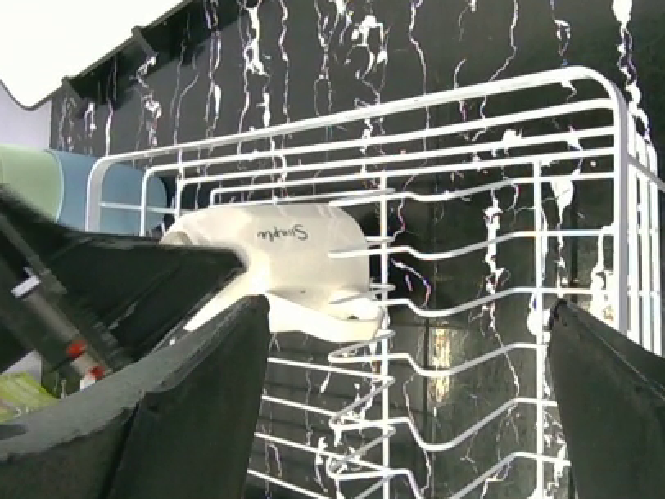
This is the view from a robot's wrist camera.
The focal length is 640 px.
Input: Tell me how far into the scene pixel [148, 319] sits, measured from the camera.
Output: 0.319 m
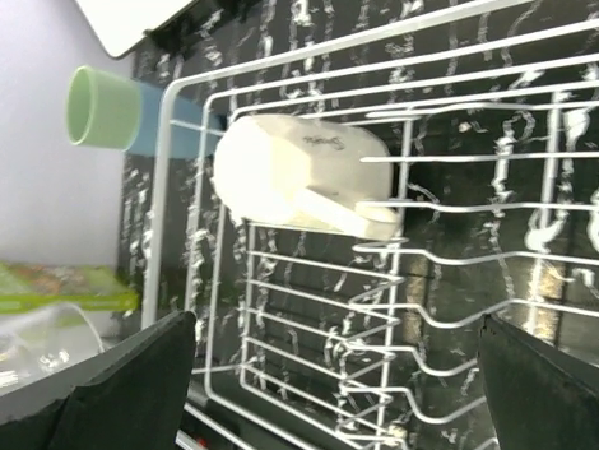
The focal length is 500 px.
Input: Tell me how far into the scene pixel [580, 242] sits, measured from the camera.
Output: 0.296 m
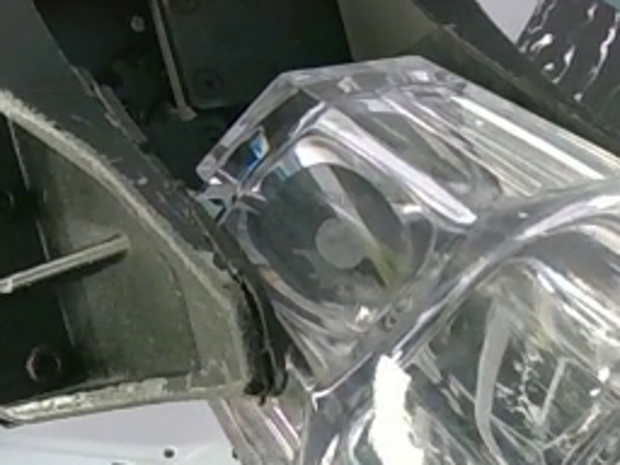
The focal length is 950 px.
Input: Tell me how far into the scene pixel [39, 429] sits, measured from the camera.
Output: 0.510 m
